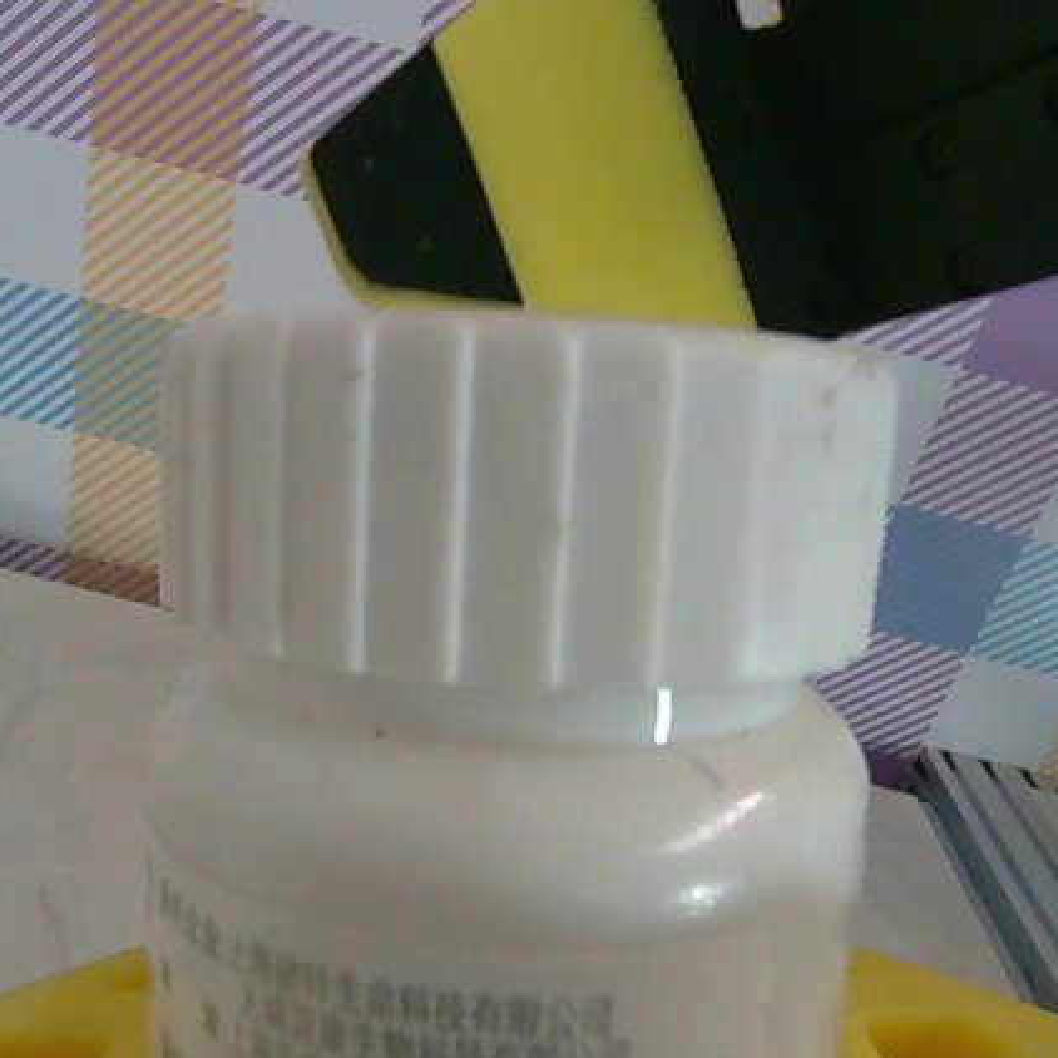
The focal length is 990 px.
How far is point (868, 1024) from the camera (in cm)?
7.6
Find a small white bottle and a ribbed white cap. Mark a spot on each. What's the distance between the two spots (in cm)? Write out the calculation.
Small white bottle: at (507, 808), depth ≈ 5.2 cm
Ribbed white cap: at (457, 500), depth ≈ 5.0 cm
Offset in the image plane ≈ 1.6 cm
Depth offset = 5.2 - 5.0 = 0.2 cm
Total distance = sqrt(offset in the image plane^2 + depth offset^2) = sqrt(1.6^2 + 0.2^2) = 1.6 cm
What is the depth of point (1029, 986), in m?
0.512
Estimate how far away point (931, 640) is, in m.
0.658
